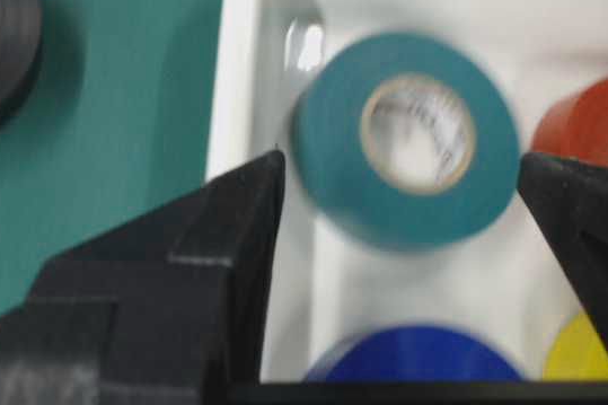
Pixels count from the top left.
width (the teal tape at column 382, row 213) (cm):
7.1
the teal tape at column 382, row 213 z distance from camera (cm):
22.4
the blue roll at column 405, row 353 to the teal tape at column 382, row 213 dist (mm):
41
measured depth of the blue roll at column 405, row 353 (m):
0.211
